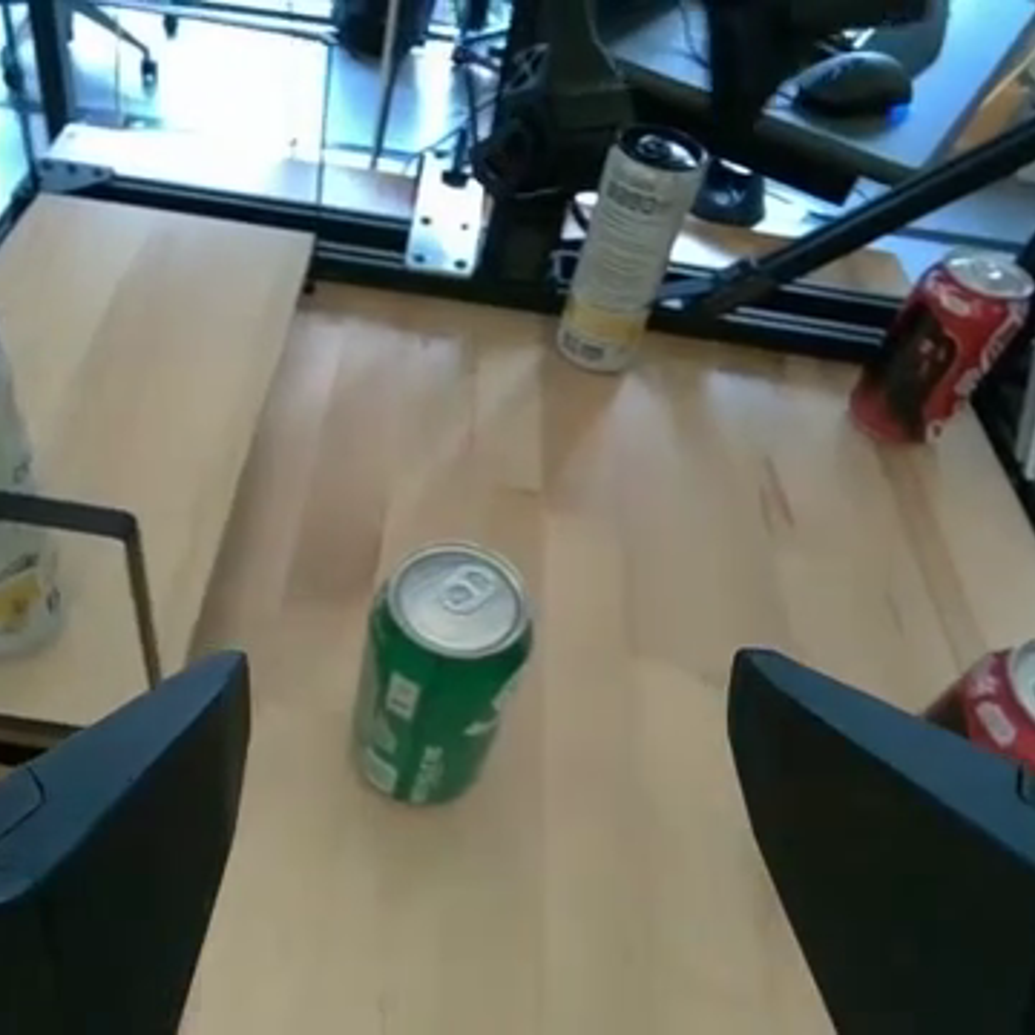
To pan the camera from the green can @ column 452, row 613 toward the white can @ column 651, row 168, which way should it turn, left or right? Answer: right
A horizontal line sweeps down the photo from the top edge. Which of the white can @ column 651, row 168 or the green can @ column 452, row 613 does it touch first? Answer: the white can
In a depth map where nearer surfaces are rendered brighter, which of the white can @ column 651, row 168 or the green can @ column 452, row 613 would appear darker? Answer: the white can
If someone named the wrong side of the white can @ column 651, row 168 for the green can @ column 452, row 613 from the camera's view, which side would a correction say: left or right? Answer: left
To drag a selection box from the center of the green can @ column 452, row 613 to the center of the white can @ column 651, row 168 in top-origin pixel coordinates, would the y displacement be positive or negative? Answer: negative
